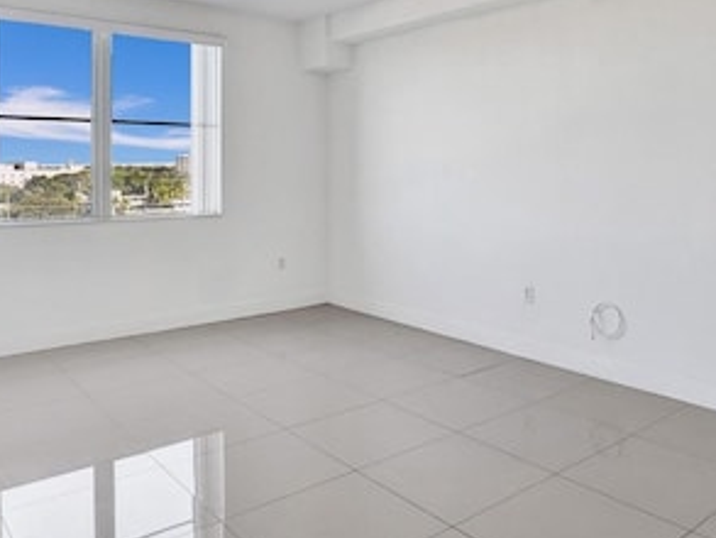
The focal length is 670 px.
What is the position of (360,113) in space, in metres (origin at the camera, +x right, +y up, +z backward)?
(0.04, 1.36, -5.70)

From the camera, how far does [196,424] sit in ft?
11.7

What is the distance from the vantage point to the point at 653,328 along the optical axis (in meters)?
3.67

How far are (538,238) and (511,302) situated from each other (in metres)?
0.51

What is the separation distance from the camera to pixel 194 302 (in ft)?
18.4

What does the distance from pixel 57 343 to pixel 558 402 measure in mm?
3466

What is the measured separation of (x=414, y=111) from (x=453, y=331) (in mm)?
1733

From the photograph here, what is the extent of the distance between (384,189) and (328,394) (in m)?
2.19

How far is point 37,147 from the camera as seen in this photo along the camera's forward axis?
4831 mm

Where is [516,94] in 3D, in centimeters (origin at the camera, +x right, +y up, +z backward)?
(109, 119, -430)

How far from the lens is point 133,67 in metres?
5.13

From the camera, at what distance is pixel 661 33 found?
3.39 m

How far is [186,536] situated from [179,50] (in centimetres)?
395

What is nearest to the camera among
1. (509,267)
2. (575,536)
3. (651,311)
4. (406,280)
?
(575,536)

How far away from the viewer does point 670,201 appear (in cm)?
349

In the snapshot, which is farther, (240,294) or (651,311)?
(240,294)

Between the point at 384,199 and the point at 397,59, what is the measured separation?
1158mm

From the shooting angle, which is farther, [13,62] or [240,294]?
[240,294]

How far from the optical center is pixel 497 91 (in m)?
4.44

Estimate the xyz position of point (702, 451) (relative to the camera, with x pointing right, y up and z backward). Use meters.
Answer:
(1.55, -0.81, -2.95)

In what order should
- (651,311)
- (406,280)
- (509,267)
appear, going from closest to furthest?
(651,311), (509,267), (406,280)

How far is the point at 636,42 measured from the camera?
3517mm

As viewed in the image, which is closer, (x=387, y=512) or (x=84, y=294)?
(x=387, y=512)
